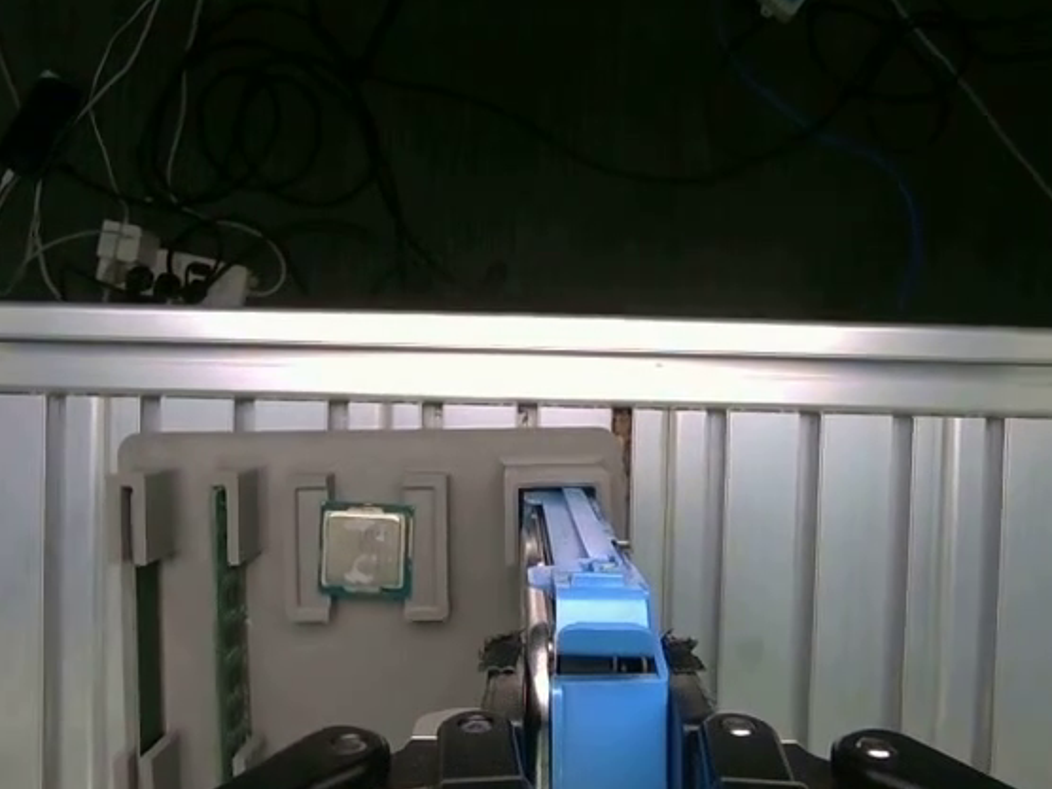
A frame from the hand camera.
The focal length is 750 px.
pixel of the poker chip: not found
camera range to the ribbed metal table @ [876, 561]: 31.8 cm
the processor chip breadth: 3.5 cm
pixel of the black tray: not found
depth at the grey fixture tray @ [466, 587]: 30.8 cm
